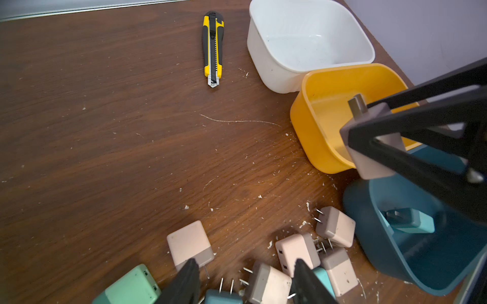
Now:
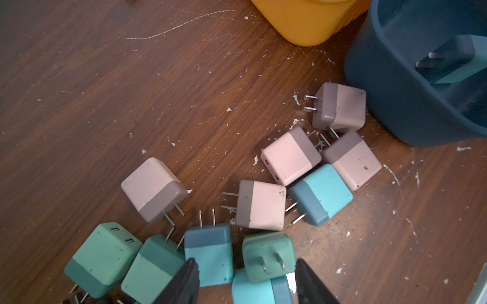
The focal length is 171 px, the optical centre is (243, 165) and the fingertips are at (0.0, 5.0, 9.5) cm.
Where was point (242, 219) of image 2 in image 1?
[257, 298]
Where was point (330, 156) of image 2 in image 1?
[327, 264]
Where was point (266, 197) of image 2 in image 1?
[277, 284]
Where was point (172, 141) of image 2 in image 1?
[212, 207]
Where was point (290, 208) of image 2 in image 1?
[290, 297]
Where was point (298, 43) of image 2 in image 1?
[317, 168]
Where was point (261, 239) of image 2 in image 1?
out of view
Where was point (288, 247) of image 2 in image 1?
out of view
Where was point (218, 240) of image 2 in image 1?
out of view
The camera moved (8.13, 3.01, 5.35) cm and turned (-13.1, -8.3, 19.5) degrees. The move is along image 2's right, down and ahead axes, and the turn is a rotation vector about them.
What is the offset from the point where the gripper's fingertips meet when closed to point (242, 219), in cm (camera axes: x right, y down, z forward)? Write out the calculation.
Match in image 1: (257, 298)
Lens distortion: small
With the camera's turn undone = (257, 298) rotated by (13.1, 8.3, -19.5) degrees = (312, 234)
Shift in x = 312 - 242 = 70 px
Pixels from centre = 312 - 243 = 69 px
Depth = (focal length * move right - pixels from centre * move ahead) / shift = (171 * 8.13 - 69 * 5.35) / 70 = (1390.23 - 369.15) / 70 = 1021.08 / 70 = 14.6 cm
Right of the camera: about -0.1 cm
Down from the camera: about 4.3 cm
Offset = (right, down, depth) - fingertips = (-0.1, 4.3, 14.6) - (0.0, 5.0, 9.5) = (-0.1, -0.7, 5.1) cm
Between the fingers? no
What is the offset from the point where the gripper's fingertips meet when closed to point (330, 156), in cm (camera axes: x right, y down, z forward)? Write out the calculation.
Match in image 1: (327, 264)
Lens distortion: small
With the camera's turn undone = (327, 264) rotated by (13.1, 8.3, -19.5) degrees = (374, 188)
Shift in x = 374 - 330 = 44 px
Pixels from centre = 374 - 243 = 131 px
Depth = (focal length * move right - pixels from centre * move ahead) / shift = (171 * 8.13 - 131 * 5.35) / 44 = (1390.23 - 700.85) / 44 = 689.38 / 44 = 15.7 cm
Right of the camera = (x - centre x) * depth / focal length = (330 - 243) * 15.7 / 171 = 8.0 cm
Down from the camera = (y - centre y) * depth / focal length = (156 - 165) * 15.7 / 171 = -0.8 cm
Offset = (right, down, depth) - fingertips = (8.0, -0.8, 15.7) - (0.0, 5.0, 9.5) = (8.0, -5.8, 6.2) cm
Between the fingers? no
